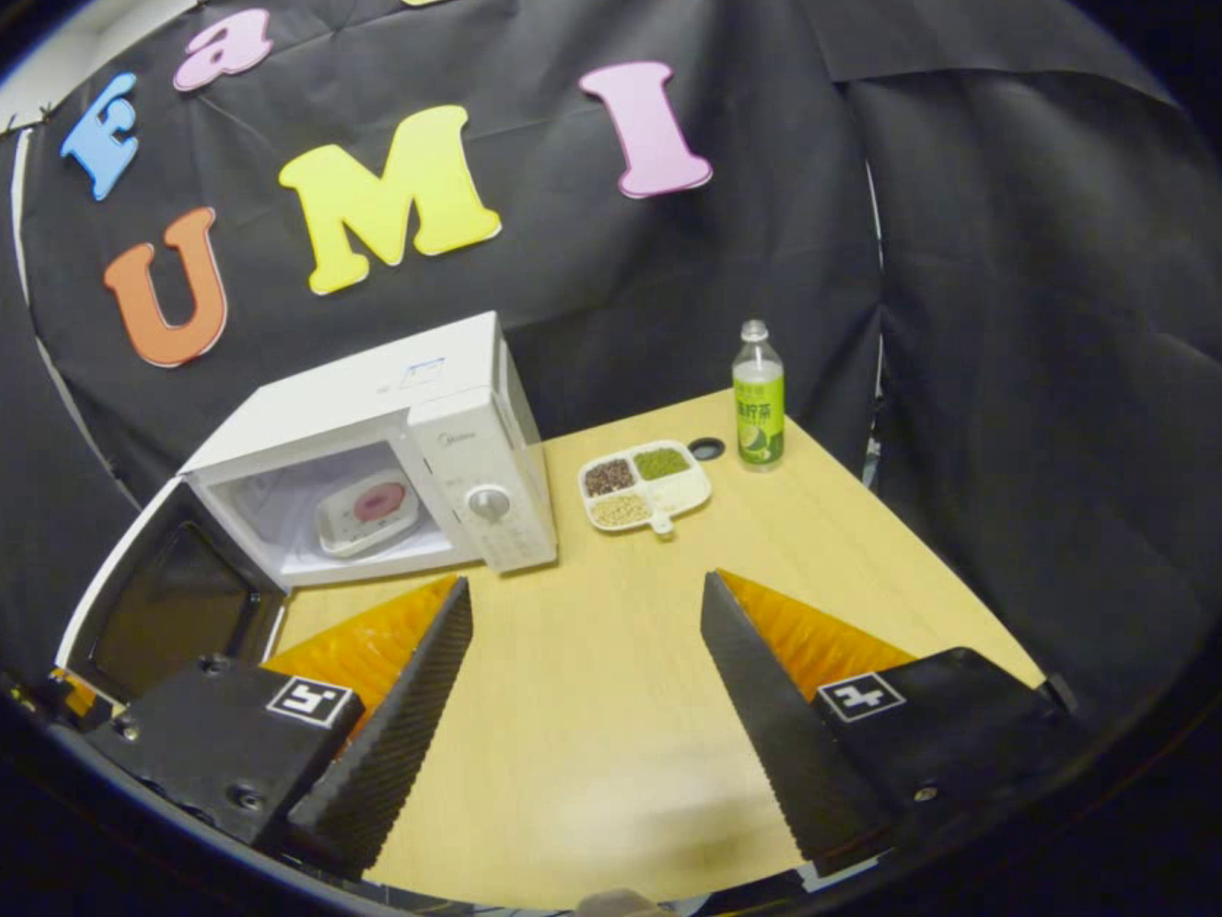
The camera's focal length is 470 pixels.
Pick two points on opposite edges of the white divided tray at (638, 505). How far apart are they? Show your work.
Physical size ≈ 15.9 cm
Edge pixels: (586, 511), (702, 472)
Size in pixels = sqrt((702 - 586)^2 + (511 - 472)^2) = 122 px
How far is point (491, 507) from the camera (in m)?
0.44
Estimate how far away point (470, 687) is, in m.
0.37
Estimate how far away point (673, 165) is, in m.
0.70
